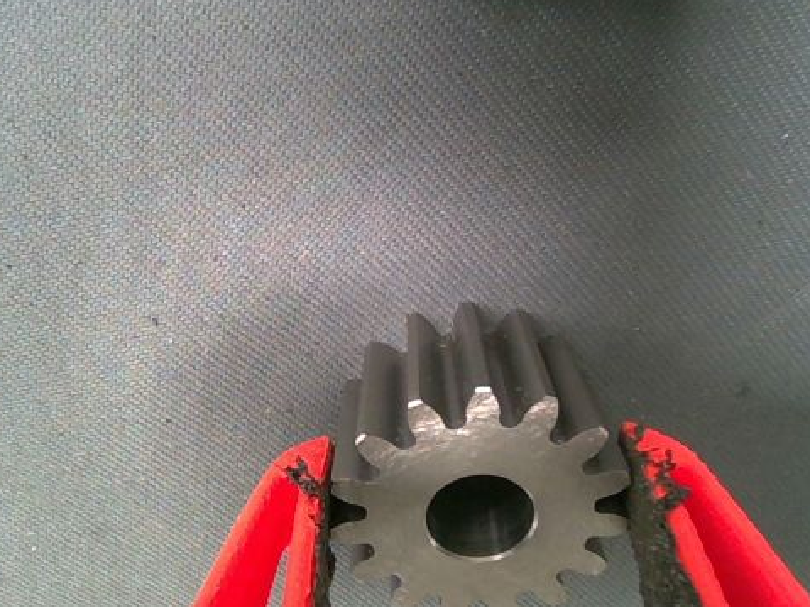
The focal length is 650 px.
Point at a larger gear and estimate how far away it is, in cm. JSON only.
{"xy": [474, 462], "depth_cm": 8.0}
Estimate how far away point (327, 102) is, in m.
0.094
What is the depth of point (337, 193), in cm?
9.9
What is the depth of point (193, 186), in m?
0.098
